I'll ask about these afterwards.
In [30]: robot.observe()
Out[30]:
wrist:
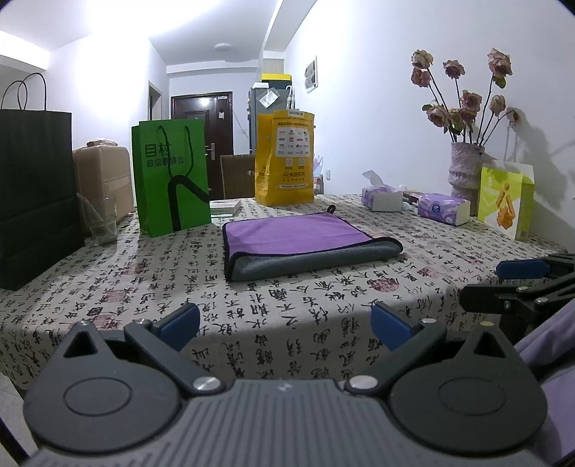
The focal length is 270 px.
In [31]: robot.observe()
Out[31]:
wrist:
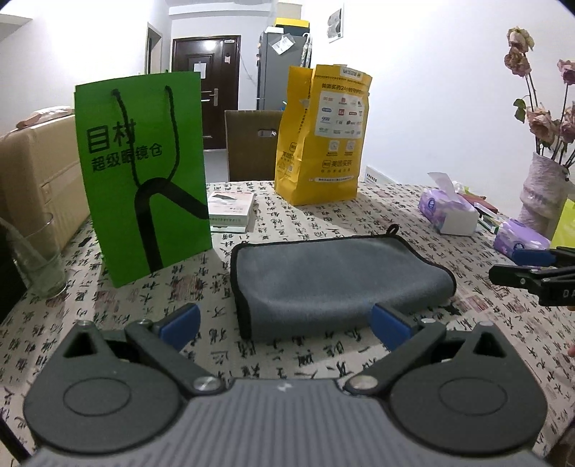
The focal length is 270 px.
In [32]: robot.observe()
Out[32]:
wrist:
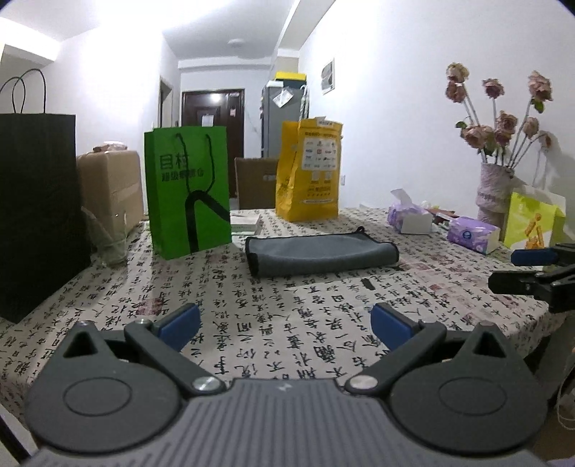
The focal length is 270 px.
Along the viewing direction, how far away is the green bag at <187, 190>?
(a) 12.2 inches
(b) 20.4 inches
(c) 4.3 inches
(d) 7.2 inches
(b)
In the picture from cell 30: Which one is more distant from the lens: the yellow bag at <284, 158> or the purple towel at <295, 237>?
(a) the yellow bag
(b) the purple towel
(a)
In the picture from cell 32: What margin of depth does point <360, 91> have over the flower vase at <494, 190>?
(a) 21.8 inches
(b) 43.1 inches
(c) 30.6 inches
(b)
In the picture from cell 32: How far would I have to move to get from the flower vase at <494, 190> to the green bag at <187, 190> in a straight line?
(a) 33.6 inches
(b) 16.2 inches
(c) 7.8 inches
(a)
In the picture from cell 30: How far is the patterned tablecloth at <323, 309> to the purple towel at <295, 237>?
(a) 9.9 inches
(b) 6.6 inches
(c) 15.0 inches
(a)
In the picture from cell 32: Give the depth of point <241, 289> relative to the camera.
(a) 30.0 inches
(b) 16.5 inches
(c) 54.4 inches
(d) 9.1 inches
(b)
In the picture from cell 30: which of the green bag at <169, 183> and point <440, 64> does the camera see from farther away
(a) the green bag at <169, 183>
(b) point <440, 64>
(b)
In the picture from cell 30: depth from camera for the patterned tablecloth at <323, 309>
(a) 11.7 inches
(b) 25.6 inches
(a)
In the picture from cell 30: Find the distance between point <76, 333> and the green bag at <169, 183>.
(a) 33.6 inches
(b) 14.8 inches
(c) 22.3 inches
(c)
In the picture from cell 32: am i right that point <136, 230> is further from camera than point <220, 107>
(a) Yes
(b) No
(b)
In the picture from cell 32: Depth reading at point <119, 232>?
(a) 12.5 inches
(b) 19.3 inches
(b)
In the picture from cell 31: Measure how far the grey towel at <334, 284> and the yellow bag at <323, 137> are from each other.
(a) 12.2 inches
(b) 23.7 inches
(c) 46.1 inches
(a)
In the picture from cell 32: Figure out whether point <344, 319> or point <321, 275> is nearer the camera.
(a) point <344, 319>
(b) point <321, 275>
(a)
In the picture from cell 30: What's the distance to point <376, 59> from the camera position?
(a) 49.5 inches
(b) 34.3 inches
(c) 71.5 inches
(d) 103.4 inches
(a)
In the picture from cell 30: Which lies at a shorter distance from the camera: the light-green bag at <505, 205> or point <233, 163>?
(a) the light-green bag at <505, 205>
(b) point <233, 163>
(a)
